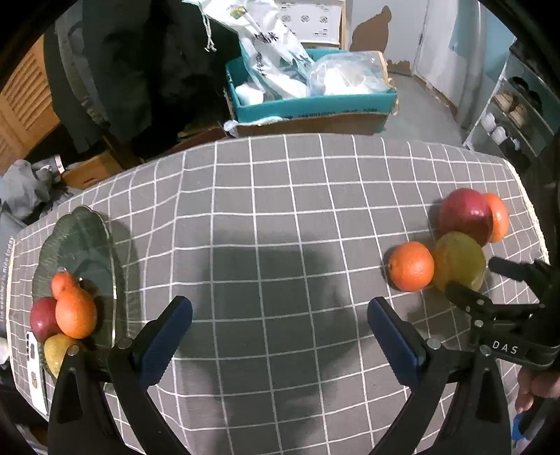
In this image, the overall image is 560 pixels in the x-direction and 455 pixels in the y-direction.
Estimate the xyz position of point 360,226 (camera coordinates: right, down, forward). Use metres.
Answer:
(0.085, -0.010, 0.211)

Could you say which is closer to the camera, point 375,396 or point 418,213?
point 375,396

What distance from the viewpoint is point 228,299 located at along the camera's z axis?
0.170 metres

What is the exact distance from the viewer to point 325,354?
0.161 m

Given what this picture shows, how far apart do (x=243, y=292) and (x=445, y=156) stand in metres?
0.326

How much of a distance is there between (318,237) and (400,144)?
0.173m

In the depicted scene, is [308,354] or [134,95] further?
[134,95]

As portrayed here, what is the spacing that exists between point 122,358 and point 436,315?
0.842ft

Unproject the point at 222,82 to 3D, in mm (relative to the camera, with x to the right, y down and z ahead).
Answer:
(-134, -368, 405)

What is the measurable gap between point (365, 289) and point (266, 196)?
134mm

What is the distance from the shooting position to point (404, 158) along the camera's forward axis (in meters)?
0.229

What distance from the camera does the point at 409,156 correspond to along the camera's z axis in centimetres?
22.9

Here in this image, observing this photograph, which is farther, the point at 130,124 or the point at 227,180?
the point at 130,124

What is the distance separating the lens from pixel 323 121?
15.14 inches

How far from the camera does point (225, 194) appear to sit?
0.211 meters

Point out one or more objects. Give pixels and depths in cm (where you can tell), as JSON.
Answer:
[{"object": "teal box", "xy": [312, 105], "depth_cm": 34.2}, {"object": "green glass plate", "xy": [84, 245]}, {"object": "shoe rack", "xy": [515, 116]}, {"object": "yellow fruit", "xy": [58, 352]}, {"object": "red fruit", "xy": [42, 317]}]

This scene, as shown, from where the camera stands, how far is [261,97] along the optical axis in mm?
387

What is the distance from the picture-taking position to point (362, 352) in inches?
6.35
